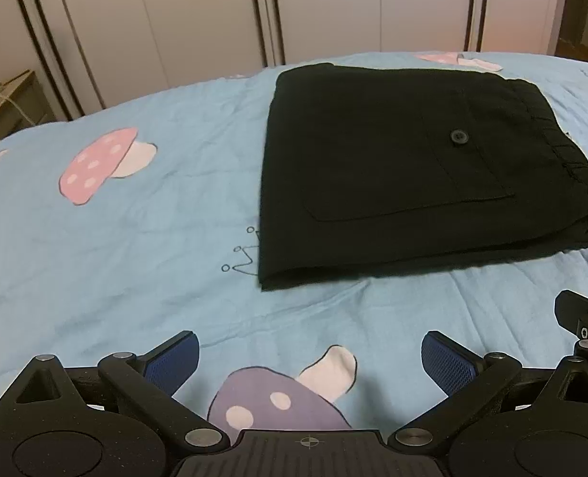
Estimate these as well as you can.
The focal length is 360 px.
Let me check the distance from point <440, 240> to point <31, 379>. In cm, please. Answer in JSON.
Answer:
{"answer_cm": 24.6}
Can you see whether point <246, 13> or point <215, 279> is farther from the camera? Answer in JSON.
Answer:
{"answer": "point <246, 13>"}
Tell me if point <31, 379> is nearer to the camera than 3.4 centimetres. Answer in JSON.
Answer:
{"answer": false}
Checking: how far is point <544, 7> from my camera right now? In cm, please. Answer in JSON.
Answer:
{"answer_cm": 97.0}
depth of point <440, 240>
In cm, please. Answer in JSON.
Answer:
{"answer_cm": 24.3}
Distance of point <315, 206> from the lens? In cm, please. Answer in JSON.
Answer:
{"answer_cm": 27.8}
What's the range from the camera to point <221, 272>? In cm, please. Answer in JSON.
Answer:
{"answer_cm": 27.9}
